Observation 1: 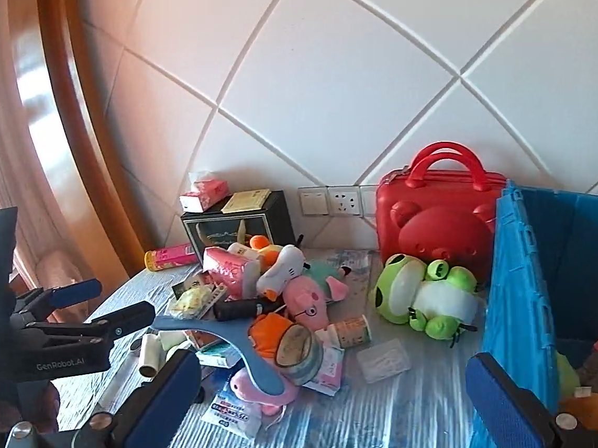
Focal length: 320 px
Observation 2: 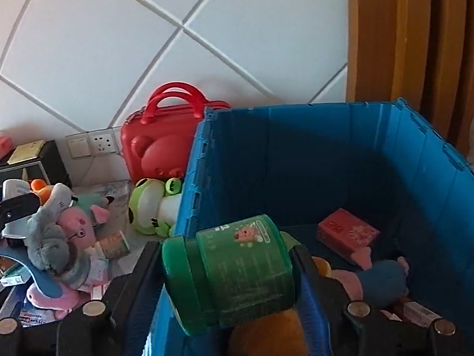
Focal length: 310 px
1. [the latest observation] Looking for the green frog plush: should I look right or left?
left
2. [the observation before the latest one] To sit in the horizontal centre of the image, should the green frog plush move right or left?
left
